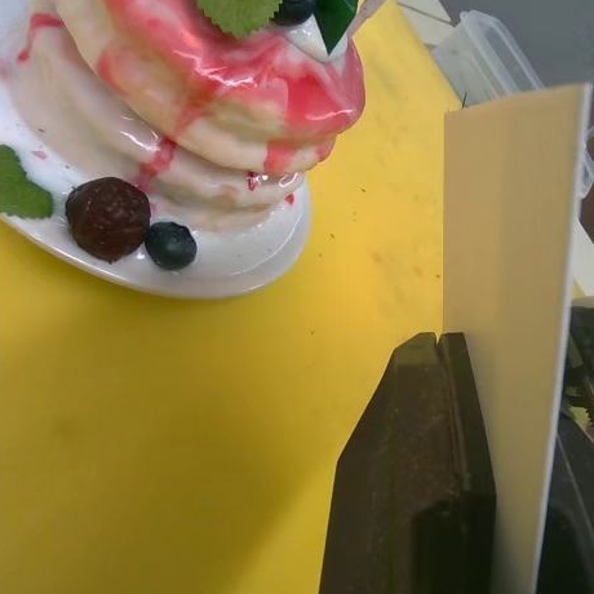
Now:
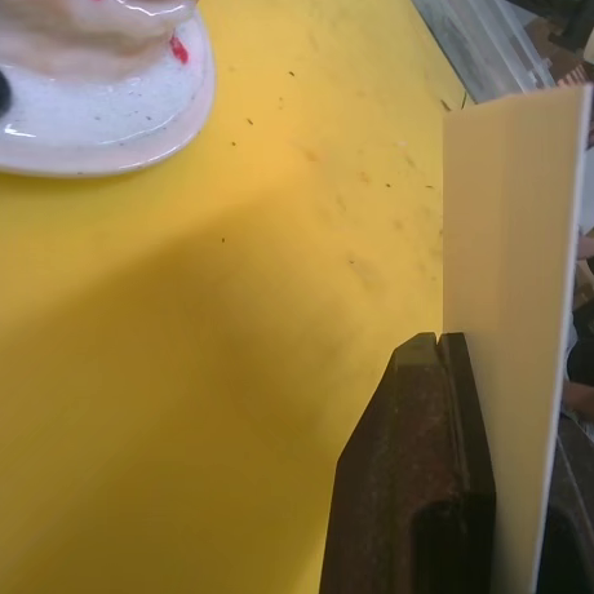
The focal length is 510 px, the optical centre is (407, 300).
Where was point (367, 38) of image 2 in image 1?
[423, 146]
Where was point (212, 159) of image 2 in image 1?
[305, 269]
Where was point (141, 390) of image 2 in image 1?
[260, 444]
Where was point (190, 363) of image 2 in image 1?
[290, 426]
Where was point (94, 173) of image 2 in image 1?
[237, 294]
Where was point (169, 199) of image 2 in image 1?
[277, 303]
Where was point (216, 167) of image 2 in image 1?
[308, 275]
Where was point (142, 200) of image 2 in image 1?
[260, 306]
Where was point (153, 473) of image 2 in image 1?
[267, 503]
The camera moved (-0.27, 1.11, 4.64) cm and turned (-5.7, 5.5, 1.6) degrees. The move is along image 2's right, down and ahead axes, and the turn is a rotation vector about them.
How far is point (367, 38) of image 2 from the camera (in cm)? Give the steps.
Match in image 1: (423, 146)
Lens distortion: small
Without the rotation = (423, 146) rotated by (5.7, -5.5, -1.6) degrees = (368, 89)
Disparity in y = 89 - 38 = 51 px
Pixels from centre = 89 - 300 = -211 px
Depth = (focal length * move down - pixels from centre * move ahead) / disparity = (510 * 1.11 - (-211) * 4.64) / 51 = (566.1 - (-979.04)) / 51 = 1545.14 / 51 = 30.3 cm
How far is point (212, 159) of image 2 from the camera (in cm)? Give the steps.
Match in image 1: (305, 269)
Lens distortion: small
Without the rotation = (305, 269) rotated by (5.7, -5.5, -1.6) degrees = (250, 220)
Disparity in y = 220 - 159 = 61 px
Pixels from centre = 220 - 300 = -80 px
Depth = (focal length * move down - pixels from centre * move ahead) / disparity = (510 * 1.11 - (-80) * 4.64) / 61 = (566.1 - (-371.2)) / 61 = 937.3 / 61 = 15.4 cm
